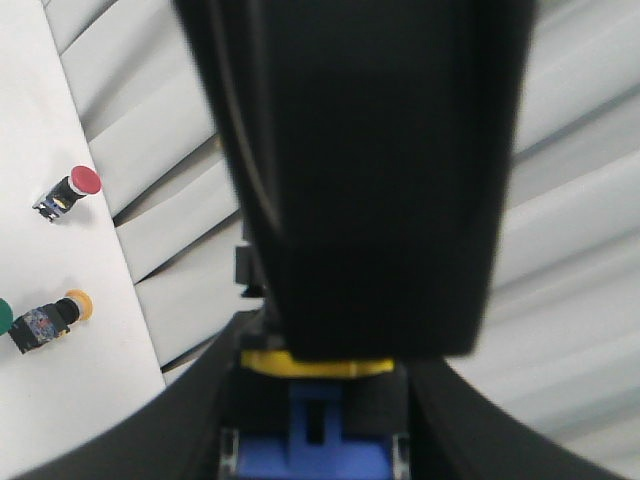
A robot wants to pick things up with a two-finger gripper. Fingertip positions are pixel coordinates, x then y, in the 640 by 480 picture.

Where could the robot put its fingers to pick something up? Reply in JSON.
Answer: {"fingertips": [[53, 171], [88, 209]]}

